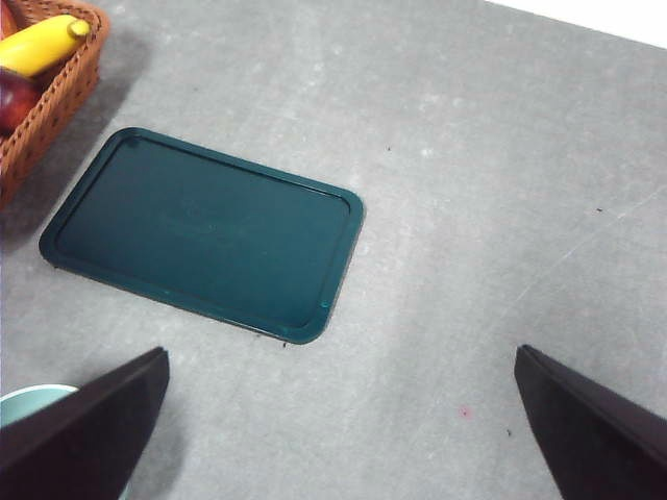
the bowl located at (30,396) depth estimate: 32.6 cm
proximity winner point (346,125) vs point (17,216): point (17,216)
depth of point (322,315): 41.0 cm
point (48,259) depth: 41.6 cm
